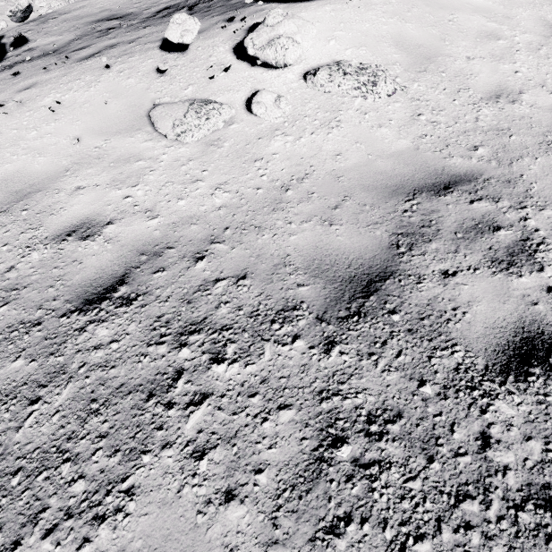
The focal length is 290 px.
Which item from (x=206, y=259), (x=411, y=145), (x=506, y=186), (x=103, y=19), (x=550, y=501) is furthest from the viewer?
(x=103, y=19)

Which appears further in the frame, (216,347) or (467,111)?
(467,111)

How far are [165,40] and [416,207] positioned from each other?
580 centimetres

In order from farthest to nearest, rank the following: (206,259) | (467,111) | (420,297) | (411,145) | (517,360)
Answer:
(467,111) → (411,145) → (206,259) → (420,297) → (517,360)

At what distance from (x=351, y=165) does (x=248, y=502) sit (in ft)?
11.1

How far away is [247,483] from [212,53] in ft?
19.3

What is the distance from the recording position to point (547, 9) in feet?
17.3

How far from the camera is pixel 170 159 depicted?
3753 mm

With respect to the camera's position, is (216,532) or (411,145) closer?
(216,532)

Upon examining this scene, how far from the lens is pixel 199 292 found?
238 centimetres

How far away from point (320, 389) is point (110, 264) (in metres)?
2.27

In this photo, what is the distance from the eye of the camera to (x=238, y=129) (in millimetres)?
3901

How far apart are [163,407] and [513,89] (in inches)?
234

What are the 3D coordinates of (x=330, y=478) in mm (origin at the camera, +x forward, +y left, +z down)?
(1472, -283, 1045)

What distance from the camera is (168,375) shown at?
1926 millimetres

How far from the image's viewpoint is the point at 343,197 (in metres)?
3.07

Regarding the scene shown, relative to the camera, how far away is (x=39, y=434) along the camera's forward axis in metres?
1.77

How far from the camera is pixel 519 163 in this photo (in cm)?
319

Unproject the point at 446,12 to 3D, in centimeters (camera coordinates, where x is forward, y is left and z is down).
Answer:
(478, -285, -439)

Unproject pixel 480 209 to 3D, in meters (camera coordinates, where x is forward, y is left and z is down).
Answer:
(2.74, -1.97, -0.64)

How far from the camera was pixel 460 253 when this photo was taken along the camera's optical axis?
2402 mm

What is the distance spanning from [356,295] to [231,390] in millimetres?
1144

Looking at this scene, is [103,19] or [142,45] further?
[103,19]
